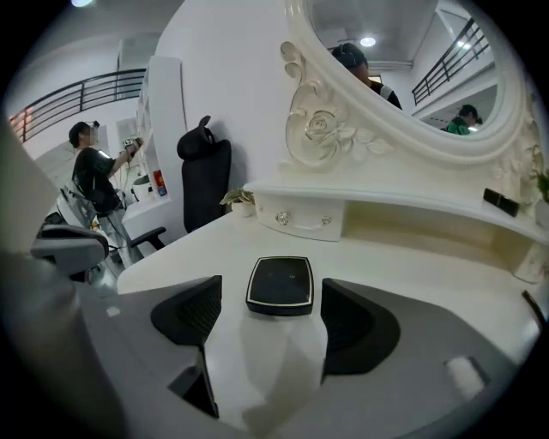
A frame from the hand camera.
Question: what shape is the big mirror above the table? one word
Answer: Oval

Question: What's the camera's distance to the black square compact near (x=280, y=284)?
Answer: 4.8 inches, roughly.

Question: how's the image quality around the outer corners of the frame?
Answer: Dark, heavy fisheye vignetting

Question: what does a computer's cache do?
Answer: It keeps frequently used data close at hand so it can be accessed faster.

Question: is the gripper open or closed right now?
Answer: The gripper is open.

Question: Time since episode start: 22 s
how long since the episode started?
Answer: It has been 22 s since the episode started.

